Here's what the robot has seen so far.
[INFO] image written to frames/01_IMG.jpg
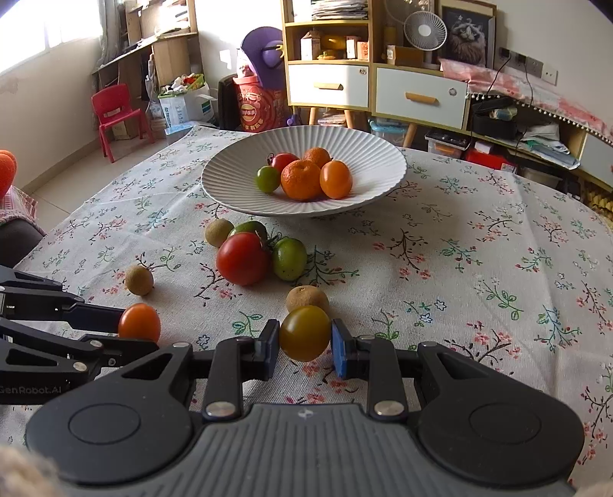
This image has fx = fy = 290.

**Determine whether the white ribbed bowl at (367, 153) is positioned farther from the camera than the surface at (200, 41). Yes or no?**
No

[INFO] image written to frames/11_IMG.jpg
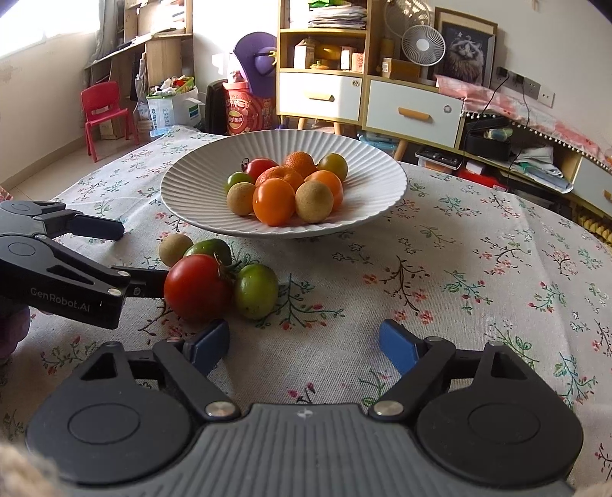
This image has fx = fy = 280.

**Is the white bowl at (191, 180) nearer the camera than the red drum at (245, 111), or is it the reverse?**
The white bowl

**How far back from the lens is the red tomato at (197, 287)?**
Approx. 0.146 m

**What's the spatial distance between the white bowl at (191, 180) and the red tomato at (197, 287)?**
Approx. 0.136 m

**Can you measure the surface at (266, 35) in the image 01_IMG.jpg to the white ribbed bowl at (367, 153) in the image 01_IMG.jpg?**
Approx. 1.230 m

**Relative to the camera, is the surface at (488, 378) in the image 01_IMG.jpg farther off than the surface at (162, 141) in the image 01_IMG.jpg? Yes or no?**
No

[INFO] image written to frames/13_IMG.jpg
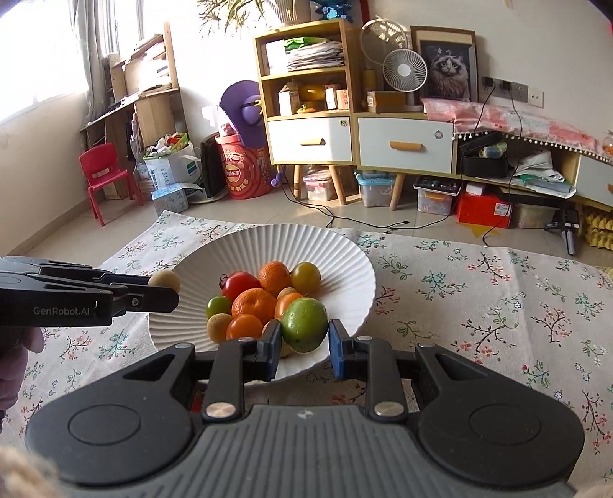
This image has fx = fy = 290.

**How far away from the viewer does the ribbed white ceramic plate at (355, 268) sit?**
Approx. 0.263 m

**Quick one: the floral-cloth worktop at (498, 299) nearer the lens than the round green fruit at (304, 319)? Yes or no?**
No

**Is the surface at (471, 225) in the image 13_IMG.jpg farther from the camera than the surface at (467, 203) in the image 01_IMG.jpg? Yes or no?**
Yes

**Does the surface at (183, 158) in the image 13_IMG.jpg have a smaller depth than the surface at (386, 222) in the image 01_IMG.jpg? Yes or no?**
No

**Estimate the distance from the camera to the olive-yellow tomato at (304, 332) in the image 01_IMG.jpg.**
Approx. 0.132 m

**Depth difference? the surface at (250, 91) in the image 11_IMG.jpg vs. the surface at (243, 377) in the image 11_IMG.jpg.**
Approx. 1.014 m

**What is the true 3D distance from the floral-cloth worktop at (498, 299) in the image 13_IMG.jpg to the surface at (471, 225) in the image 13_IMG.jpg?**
Approx. 0.899 m

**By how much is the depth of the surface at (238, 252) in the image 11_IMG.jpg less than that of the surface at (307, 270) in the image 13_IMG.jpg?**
0.050 m

